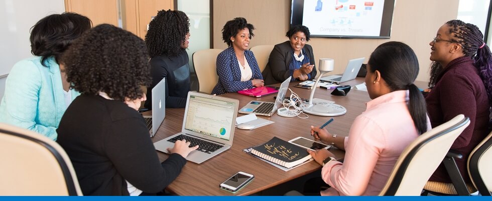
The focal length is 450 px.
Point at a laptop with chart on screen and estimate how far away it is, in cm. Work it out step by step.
Position in the image: (205, 126)
Endpoints: (162, 152), (236, 99)
Size in pixels = sqrt((236 - 162)^2 + (152 - 99)^2) = 91 px
Real size ≈ 42.4 cm
Distance = focal length * real size / size in pixels = 450 * 42.4 / 91 = 209.7 cm
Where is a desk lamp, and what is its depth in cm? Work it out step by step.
Position in the image: (322, 103)
Endpoints: (322, 115), (323, 59)
Size in pixels = sqrt((323 - 322)^2 + (115 - 59)^2) = 56 px
Real size ≈ 35.0 cm
Distance = focal length * real size / size in pixels = 450 * 35.0 / 56 = 281.2 cm
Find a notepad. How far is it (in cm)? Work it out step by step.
Position in the image: (281, 153)
Endpoints: (252, 147), (311, 158)
Size in pixels = sqrt((311 - 252)^2 + (158 - 147)^2) = 60 px
Real size ≈ 26.2 cm
Distance = focal length * real size / size in pixels = 450 * 26.2 / 60 = 196.5 cm
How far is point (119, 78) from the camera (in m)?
1.584
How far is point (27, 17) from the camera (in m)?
3.372
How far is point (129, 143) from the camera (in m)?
1.554
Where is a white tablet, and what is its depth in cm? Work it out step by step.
Position in the image: (309, 143)
Endpoints: (289, 140), (330, 147)
Size in pixels = sqrt((330 - 289)^2 + (147 - 140)^2) = 42 px
Real size ≈ 19.8 cm
Distance = focal length * real size / size in pixels = 450 * 19.8 / 42 = 212.1 cm
